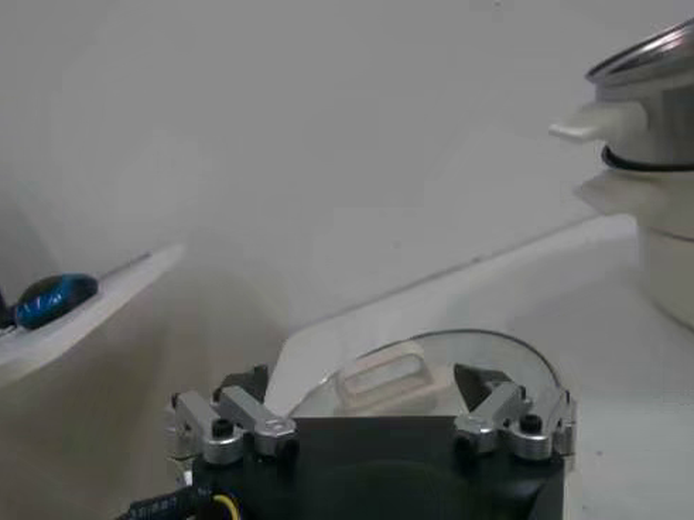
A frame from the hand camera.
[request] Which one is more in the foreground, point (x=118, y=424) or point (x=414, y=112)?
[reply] point (x=414, y=112)
